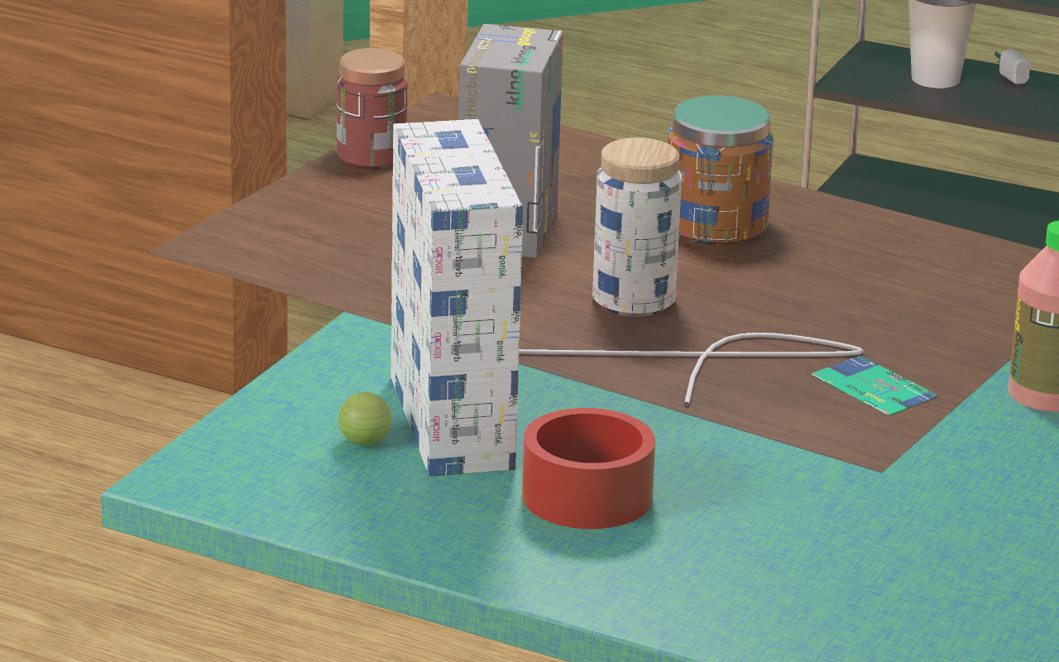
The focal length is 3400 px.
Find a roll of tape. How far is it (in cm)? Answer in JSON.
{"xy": [588, 467], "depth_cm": 238.3}
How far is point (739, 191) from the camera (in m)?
2.818
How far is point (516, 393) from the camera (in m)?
2.451
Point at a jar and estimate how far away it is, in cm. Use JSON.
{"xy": [722, 168], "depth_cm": 280.6}
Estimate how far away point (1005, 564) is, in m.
2.373
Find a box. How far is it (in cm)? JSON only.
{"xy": [456, 296], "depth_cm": 240.6}
